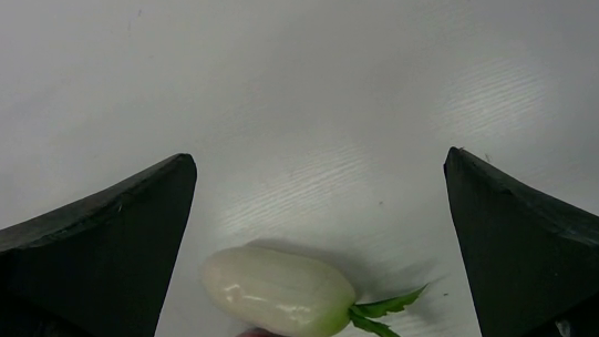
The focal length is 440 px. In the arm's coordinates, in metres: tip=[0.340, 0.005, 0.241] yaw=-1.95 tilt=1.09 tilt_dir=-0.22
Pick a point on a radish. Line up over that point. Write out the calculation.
Radish: at (296, 296)
Spot straight below the gripper: (409, 177)
Gap right in the picture ≈ -0.078 m
Gap up in the picture ≈ -0.084 m
Picture right, in the arm's axes = (cos(yaw), sin(yaw)) = (cos(-1.95), sin(-1.95)) = (-0.370, -0.929)
Picture up, in the arm's axes = (-sin(yaw), cos(yaw)) = (0.929, -0.370)
Move = gap right × picture right + gap up × picture up = -0.078 × (-0.370, -0.929) + (-0.084) × (0.929, -0.370) = (-0.049, 0.104) m
Goal = tip + move = (0.340, 0.005) + (-0.049, 0.104) = (0.291, 0.109) m
Length of the move = √((-0.049)² + 0.104²) = 0.115 m
Lined up before moving (within 0.02 m)? 0.115 ≥ 0.02, so no
